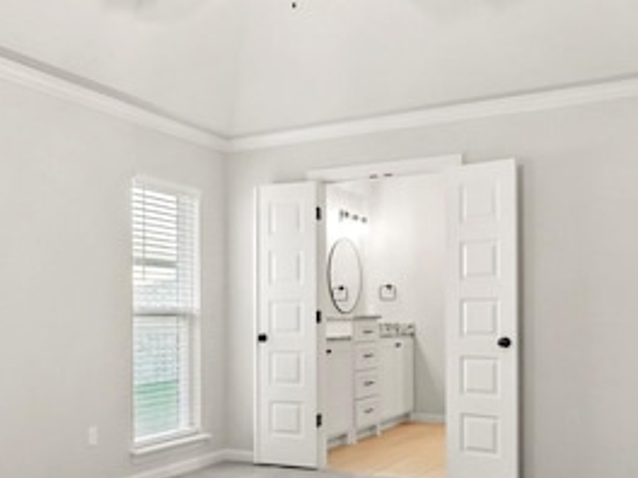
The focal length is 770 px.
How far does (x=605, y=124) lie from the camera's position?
4.96 metres

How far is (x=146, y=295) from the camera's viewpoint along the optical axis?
17.1 ft

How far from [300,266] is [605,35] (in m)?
2.49

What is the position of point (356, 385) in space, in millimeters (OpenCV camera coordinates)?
(318, 1304, 6757)

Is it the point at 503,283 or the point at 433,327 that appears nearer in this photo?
the point at 503,283

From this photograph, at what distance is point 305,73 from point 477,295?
187 centimetres

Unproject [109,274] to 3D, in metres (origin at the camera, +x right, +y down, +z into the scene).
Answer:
(-1.34, 0.23, 4.81)

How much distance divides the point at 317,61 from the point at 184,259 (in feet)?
5.57

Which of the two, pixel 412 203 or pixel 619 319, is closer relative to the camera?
pixel 619 319

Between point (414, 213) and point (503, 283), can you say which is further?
point (414, 213)

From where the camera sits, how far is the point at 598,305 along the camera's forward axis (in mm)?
4855

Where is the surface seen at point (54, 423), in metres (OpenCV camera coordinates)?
(-1.55, 1.08, 4.29)

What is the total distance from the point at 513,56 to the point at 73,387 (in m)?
3.30

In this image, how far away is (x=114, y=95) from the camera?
4.86 m

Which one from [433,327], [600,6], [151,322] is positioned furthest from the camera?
[433,327]

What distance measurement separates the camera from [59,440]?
14.2 ft

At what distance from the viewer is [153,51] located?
4.69 metres

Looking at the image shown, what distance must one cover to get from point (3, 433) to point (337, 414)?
3152mm

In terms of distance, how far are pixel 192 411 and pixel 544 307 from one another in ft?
8.50

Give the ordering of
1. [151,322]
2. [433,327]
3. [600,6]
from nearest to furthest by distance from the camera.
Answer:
[600,6]
[151,322]
[433,327]

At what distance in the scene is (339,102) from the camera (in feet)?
17.9

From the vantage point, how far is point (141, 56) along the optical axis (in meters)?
4.66

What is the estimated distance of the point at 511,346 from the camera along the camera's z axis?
4.90m
